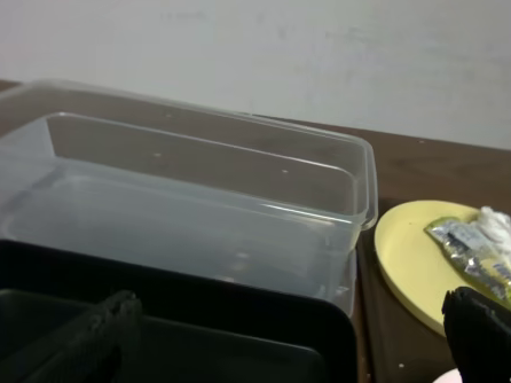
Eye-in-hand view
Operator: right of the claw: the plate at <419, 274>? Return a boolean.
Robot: True
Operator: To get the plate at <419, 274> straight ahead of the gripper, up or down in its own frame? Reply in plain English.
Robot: In the tool frame, the vertical direction toward the plate at <419, 274> is down.
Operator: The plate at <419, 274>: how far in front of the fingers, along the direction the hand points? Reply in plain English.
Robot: The axial distance from the jaws to the plate at <419, 274> is 7.6 in.
